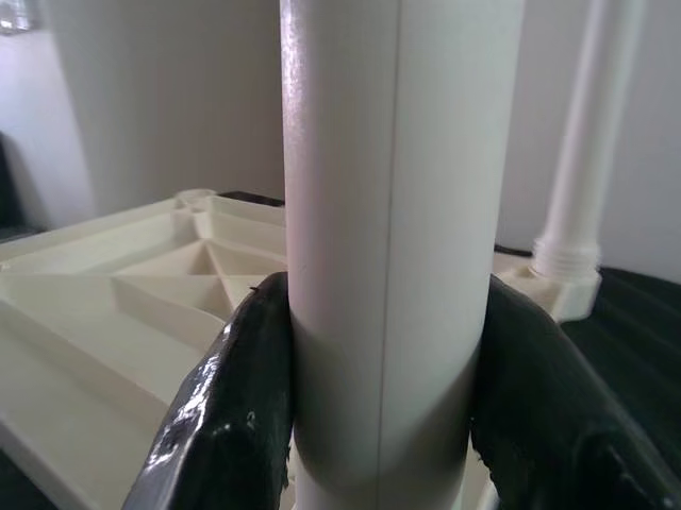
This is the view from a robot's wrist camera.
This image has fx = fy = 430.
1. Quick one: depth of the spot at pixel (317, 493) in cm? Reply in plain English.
The distance between the lens and the spot at pixel (317, 493) is 7.9 cm.
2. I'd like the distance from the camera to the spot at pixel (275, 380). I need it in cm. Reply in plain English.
The depth at the spot at pixel (275, 380) is 6.6 cm.
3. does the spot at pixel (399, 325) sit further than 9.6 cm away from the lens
no
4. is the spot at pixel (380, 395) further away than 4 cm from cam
yes
